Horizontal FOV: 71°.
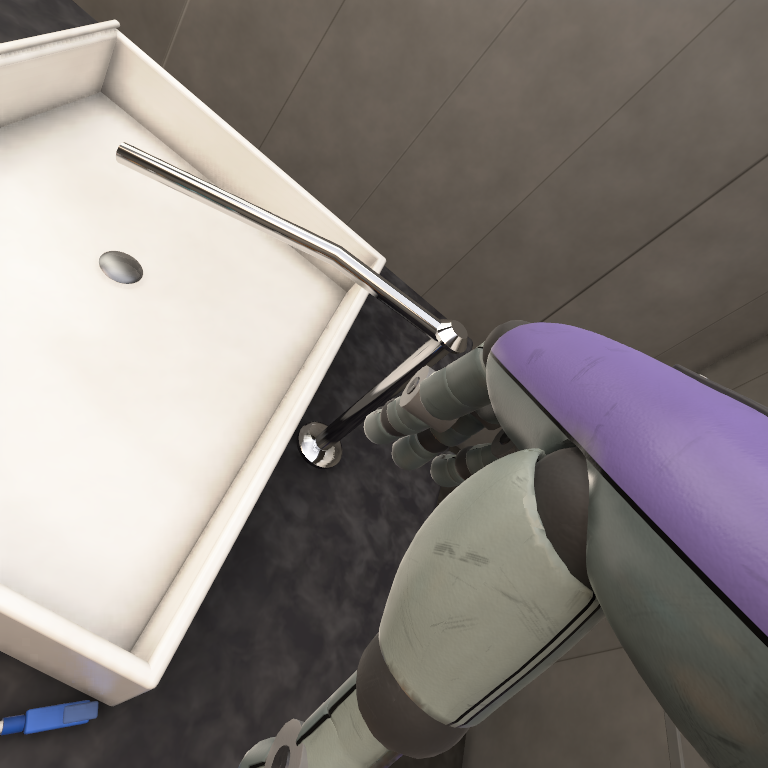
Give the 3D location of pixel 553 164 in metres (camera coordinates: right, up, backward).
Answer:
(0.484, 0.627, -1.535)

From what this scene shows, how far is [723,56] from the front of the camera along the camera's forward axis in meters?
1.287

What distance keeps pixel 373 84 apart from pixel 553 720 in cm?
182.2

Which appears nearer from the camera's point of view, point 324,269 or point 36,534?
point 36,534

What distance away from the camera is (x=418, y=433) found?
0.662 ft

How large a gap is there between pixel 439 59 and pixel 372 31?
19.4 centimetres

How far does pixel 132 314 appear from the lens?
677mm

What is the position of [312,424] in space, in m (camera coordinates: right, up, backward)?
(-0.102, -0.058, -0.766)

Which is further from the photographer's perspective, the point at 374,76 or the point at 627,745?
the point at 374,76

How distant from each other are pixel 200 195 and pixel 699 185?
4.746ft

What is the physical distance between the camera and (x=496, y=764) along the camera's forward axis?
1505 mm

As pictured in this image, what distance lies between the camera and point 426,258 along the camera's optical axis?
182.3cm

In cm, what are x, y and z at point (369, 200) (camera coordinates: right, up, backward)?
(-4.7, 59.5, -174.4)

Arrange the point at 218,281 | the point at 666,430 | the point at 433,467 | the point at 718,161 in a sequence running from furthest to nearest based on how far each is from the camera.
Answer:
1. the point at 718,161
2. the point at 218,281
3. the point at 433,467
4. the point at 666,430

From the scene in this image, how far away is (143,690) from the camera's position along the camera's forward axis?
412 mm

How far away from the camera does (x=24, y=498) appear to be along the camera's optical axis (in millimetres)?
503

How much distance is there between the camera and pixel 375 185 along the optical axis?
1.707m

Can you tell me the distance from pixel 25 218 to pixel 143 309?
170 mm

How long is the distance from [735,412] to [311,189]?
1.839 meters

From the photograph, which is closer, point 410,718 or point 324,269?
point 410,718

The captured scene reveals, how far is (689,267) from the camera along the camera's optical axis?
1620 millimetres

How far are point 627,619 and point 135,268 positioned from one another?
0.759 m

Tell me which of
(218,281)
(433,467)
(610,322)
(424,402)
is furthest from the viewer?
(610,322)
